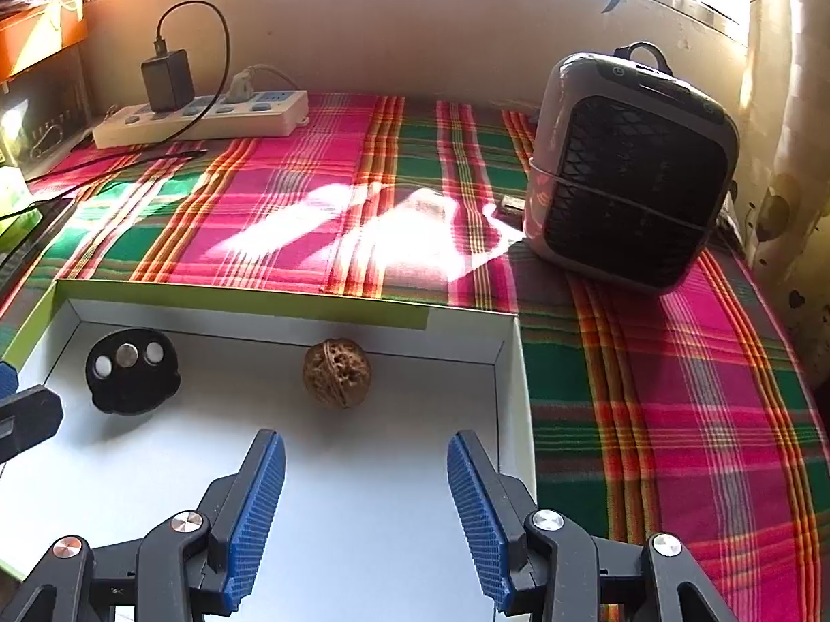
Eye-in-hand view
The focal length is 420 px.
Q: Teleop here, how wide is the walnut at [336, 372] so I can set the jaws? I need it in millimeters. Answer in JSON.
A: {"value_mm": 28}
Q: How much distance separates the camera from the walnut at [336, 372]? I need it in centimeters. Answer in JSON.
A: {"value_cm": 17}
